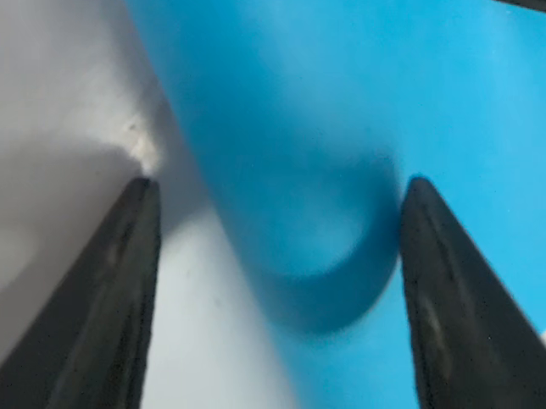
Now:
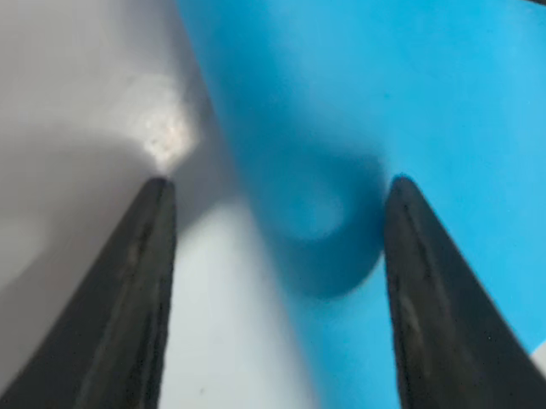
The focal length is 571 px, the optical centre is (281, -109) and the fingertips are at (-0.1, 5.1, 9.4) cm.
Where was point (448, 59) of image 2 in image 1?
[432, 66]
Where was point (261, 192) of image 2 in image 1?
[231, 202]
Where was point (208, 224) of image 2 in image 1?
[181, 236]
